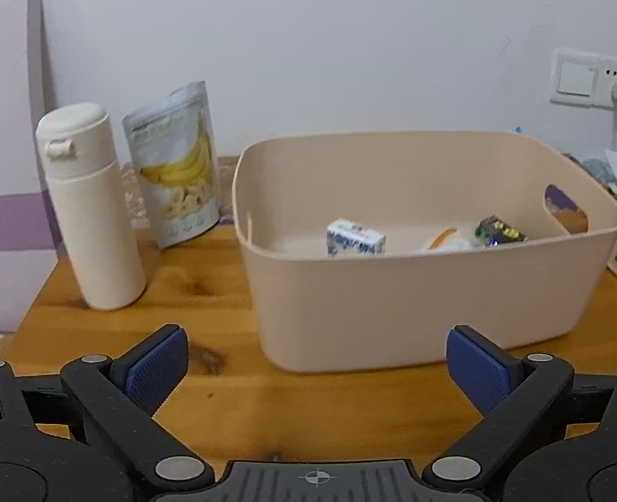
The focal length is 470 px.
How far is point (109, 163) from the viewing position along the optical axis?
34.7 centimetres

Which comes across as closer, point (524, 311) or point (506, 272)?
point (506, 272)

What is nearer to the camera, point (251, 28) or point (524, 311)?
point (524, 311)

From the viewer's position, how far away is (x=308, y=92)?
64.8cm

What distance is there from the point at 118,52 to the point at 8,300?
44.2 cm

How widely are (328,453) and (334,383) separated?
61 mm

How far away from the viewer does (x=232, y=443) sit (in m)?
0.298

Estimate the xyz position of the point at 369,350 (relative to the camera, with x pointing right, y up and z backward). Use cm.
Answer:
(4.2, -6.9, -32.2)

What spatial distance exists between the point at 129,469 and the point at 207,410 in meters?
0.270

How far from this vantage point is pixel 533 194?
0.440m

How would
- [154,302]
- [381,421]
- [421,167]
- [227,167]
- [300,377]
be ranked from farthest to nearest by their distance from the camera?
[227,167] → [421,167] → [154,302] → [300,377] → [381,421]

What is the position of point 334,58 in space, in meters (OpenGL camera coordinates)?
(0.036, 0.270, -0.622)

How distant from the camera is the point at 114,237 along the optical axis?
376 mm

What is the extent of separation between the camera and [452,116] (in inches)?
26.60

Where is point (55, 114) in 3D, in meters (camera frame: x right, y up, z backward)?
(-0.206, 0.107, -0.329)

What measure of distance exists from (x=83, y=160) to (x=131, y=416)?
303 millimetres

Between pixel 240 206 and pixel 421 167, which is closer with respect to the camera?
pixel 240 206

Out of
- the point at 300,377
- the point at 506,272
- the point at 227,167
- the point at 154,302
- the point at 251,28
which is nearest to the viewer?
the point at 506,272

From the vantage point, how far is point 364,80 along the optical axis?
2.104 feet

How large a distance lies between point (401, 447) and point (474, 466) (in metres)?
0.251

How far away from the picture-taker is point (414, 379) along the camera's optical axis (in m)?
0.340

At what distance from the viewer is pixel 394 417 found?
312mm

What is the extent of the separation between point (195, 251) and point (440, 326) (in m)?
0.279
